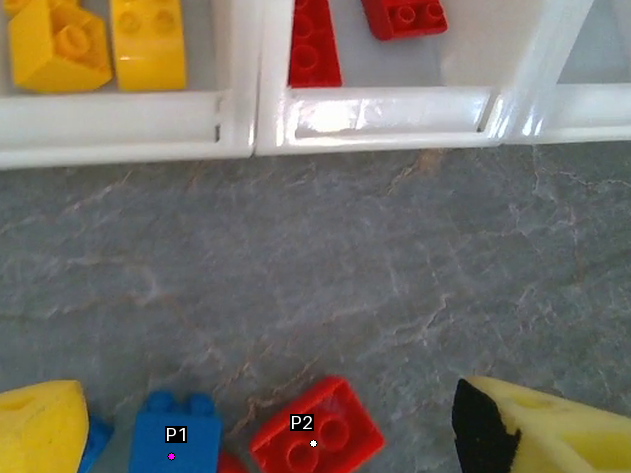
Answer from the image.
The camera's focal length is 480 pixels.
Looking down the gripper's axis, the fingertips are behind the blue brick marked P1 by 5.1 centimeters.
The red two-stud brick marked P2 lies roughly 11.4 centimeters from the fingertips.
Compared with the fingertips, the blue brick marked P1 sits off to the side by 3.3 centimeters to the left.
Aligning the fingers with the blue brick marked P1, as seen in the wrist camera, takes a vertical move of 8.0 centimeters down.
